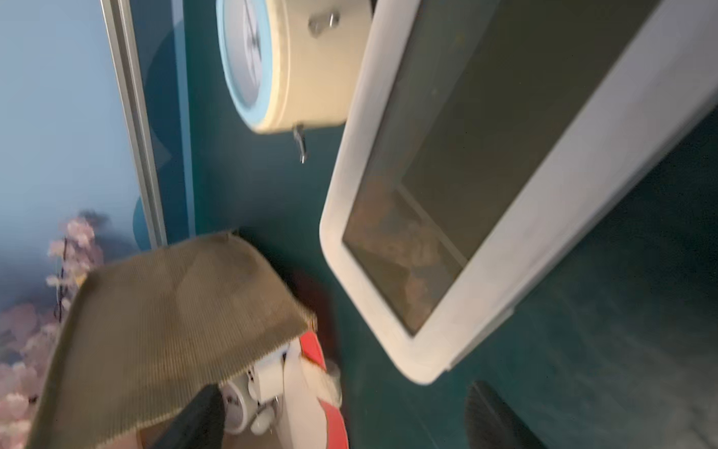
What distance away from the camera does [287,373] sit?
0.370 meters

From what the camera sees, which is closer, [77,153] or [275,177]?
[275,177]

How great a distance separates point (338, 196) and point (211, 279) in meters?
0.242

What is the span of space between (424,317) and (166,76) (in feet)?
1.779

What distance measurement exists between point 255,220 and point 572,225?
33.1cm

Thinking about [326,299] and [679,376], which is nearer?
[679,376]

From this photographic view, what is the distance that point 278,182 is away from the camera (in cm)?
29.8

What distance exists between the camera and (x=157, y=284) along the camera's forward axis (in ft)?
1.082

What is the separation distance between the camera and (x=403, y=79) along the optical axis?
107 millimetres

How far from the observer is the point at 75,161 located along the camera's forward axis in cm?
53.0

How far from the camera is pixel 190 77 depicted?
19.09 inches

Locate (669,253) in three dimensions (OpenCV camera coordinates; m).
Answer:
(0.084, 0.007, 0.100)

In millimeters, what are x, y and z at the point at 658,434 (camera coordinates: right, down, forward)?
(90, 59, 112)

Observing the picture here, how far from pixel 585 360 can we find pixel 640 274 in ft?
0.114

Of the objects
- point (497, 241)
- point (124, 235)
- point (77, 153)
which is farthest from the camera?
point (124, 235)

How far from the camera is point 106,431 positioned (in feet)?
0.649

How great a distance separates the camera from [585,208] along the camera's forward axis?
2.89 inches

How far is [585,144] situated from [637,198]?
4.6cm

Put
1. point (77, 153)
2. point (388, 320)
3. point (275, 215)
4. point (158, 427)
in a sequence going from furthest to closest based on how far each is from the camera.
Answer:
point (77, 153)
point (275, 215)
point (158, 427)
point (388, 320)

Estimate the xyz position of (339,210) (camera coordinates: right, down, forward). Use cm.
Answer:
(-0.9, -0.5, 14.3)

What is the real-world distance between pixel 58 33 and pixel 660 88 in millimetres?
602

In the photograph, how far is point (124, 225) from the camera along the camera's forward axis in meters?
0.665

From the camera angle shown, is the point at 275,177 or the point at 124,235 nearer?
the point at 275,177
